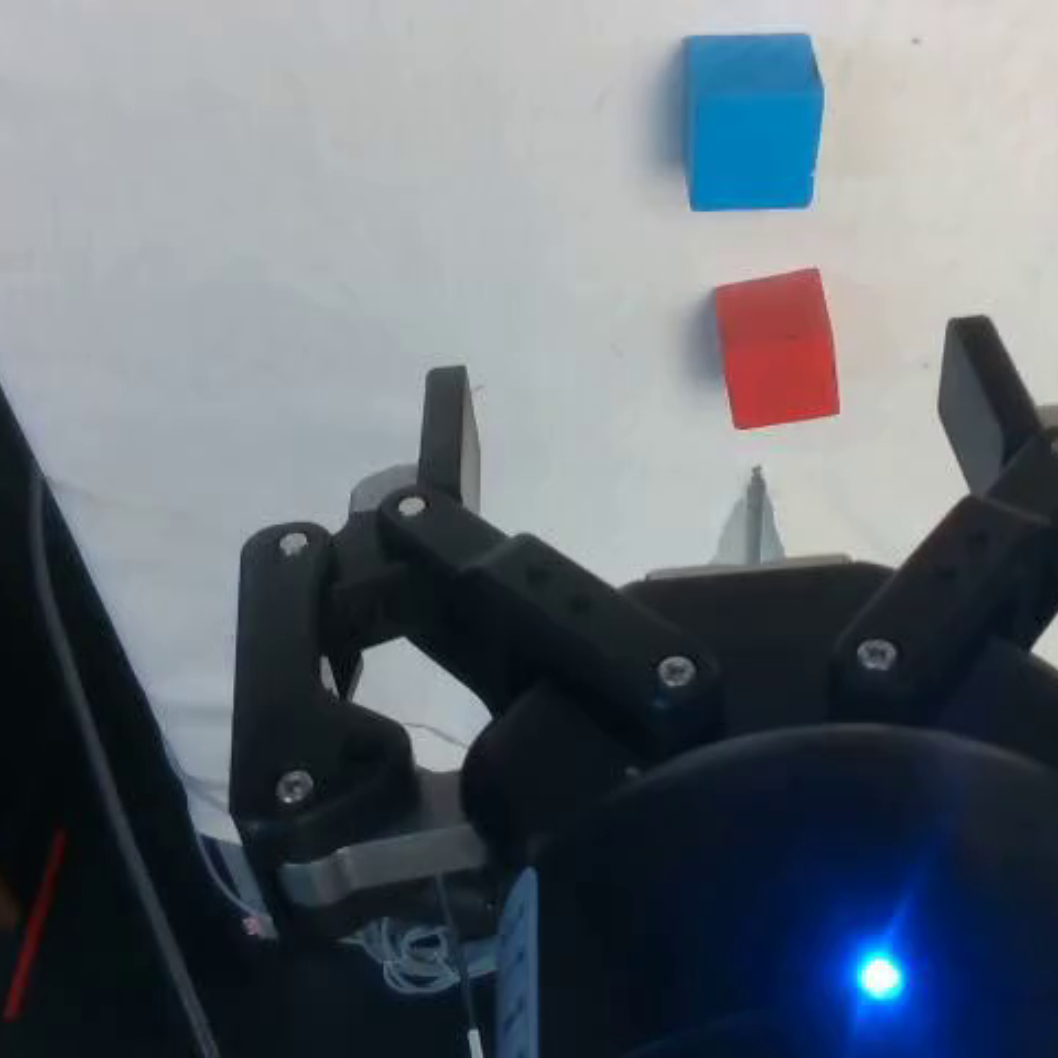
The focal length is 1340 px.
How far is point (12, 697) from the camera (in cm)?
132.1
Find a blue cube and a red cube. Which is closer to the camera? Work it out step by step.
Blue cube: pixel (752, 87), depth ~ 51.1 cm
Red cube: pixel (776, 336), depth ~ 59.2 cm
Depths: 51.1 < 59.2
Answer: blue cube
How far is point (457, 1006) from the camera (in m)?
1.13
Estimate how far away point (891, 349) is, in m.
0.65
